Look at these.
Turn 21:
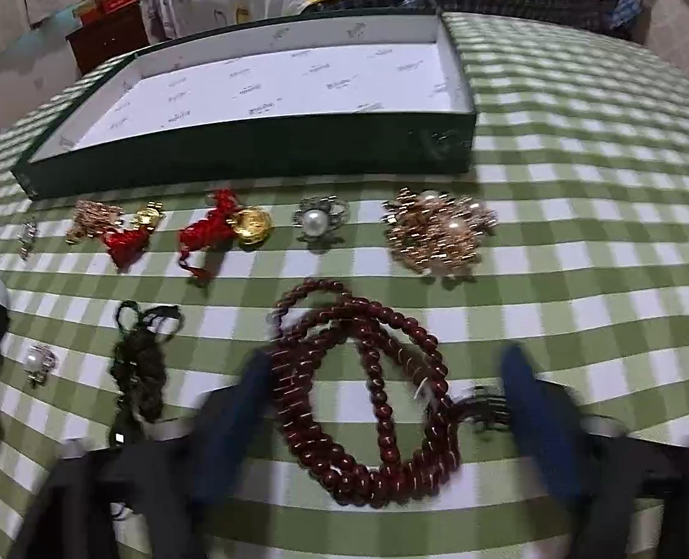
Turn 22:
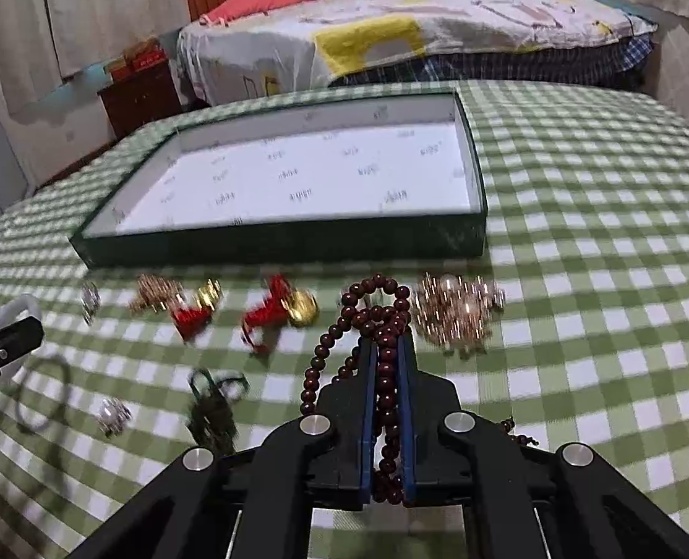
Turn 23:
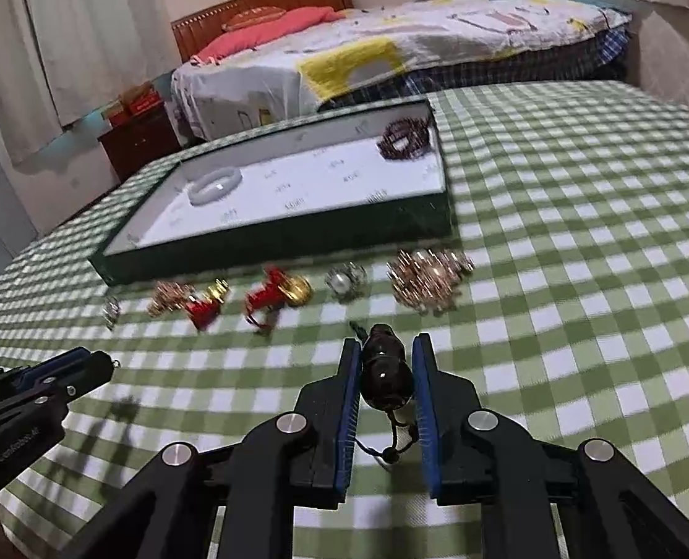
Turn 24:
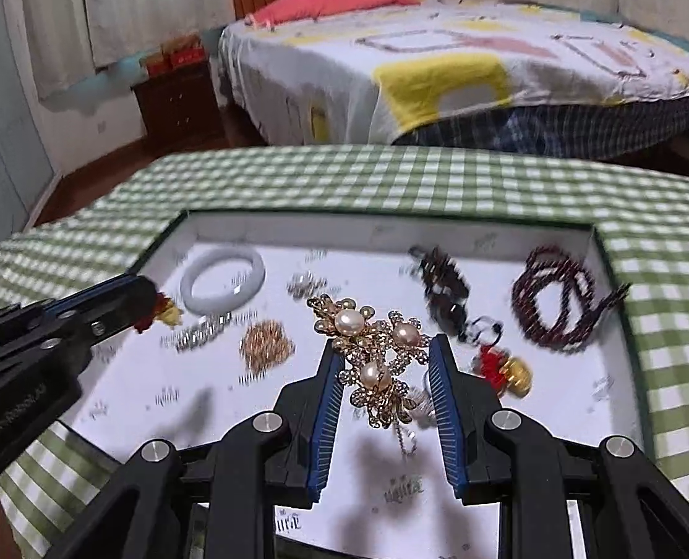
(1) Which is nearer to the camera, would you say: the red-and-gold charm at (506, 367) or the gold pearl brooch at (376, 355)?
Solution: gold pearl brooch
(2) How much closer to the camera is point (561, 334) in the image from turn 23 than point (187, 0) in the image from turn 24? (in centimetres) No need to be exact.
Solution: 152
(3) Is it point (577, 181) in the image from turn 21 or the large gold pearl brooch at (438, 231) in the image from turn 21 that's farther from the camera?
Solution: point (577, 181) in the image from turn 21
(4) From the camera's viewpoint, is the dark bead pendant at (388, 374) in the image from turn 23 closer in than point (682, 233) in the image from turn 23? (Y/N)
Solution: Y.
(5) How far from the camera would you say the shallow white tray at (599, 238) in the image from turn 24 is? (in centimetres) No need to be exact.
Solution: 21
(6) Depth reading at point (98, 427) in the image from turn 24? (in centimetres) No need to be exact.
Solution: 20
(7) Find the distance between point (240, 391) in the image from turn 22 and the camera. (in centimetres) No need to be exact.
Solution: 18
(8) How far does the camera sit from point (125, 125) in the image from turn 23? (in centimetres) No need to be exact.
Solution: 188
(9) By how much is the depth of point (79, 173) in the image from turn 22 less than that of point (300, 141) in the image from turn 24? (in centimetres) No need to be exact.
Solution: 33
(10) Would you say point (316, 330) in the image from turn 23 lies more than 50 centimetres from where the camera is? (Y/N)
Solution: N.
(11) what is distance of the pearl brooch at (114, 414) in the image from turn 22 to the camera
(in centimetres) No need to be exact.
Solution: 18
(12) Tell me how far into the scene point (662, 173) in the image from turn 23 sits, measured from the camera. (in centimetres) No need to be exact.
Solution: 23
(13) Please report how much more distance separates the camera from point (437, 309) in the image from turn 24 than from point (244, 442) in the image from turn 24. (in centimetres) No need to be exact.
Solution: 15
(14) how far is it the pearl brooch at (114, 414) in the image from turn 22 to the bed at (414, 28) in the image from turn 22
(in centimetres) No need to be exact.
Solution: 73
